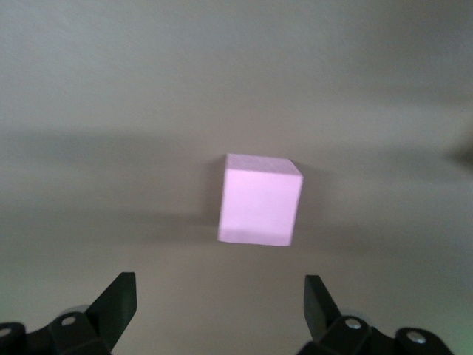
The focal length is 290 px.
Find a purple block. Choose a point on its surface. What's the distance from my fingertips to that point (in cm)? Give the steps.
Where the fingertips would meet: at (220, 289), depth ≈ 16.4 cm
Purple block: at (261, 185), depth ≈ 22.3 cm
Ahead = object depth - fingertip depth = 22.3 - 16.4 = 5.9 cm
Right of the fingertips ≈ 2.8 cm
Down from the fingertips ≈ -5.9 cm
Total distance = sqrt(ahead^2 + right^2 + down^2) = sqrt(5.9^2 + 2.8^2 + (-5.9)^2) = 8.8 cm
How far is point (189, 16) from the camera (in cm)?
23.9
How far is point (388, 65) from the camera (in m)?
0.252
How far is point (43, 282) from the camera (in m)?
0.317
